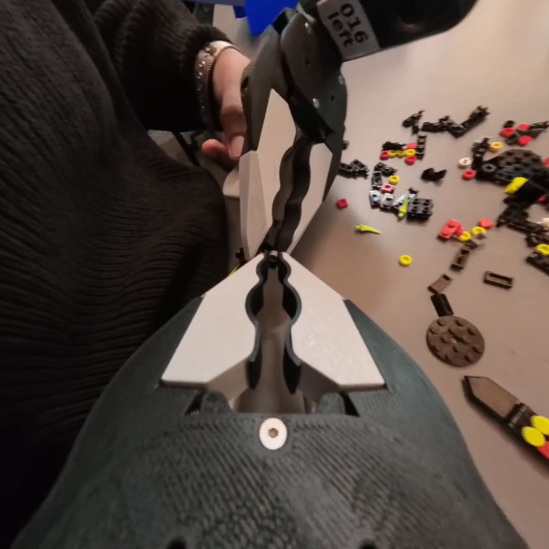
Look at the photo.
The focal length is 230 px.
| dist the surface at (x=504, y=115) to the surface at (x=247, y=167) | 10.4 inches |
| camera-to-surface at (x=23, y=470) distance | 4.1 inches |
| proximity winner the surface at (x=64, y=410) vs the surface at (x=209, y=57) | the surface at (x=64, y=410) |
